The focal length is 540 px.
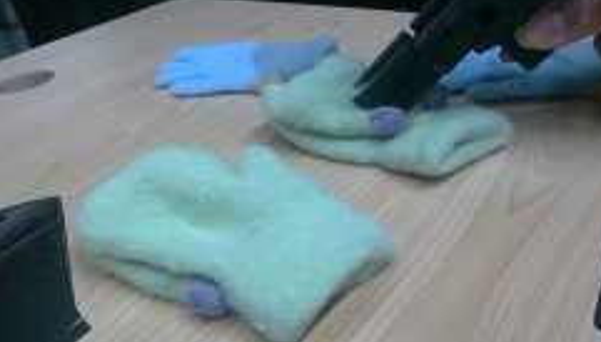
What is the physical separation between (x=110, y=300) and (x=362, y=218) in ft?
0.32

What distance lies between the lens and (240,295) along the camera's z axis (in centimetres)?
17.2

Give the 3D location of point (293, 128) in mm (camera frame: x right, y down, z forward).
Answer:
(-4, -21, 278)

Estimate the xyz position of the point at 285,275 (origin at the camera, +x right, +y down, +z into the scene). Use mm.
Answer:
(-5, 34, 174)

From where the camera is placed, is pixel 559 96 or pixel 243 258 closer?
pixel 243 258

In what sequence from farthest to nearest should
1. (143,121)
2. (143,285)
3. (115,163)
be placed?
(143,121), (115,163), (143,285)

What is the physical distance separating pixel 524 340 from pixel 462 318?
1.9 centimetres

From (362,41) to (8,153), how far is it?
0.866 feet

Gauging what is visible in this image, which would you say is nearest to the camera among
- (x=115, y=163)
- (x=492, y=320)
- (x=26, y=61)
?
(x=492, y=320)

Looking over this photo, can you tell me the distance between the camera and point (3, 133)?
1.136 feet

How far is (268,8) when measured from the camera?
55.0cm

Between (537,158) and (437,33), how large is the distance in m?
0.07

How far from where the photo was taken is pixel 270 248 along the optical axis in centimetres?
18.5

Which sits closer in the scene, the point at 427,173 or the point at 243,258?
the point at 243,258

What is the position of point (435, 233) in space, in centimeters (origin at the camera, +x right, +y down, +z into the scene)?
(5.2, 2.4, 21.1)

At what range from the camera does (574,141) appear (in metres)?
0.26

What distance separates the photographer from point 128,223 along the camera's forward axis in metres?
0.20

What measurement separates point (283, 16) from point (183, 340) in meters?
0.40

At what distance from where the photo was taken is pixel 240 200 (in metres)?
0.21

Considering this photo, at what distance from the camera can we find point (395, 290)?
7.34 inches

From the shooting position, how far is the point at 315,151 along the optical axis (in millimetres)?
272

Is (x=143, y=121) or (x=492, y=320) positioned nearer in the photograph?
(x=492, y=320)

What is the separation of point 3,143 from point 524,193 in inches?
11.78
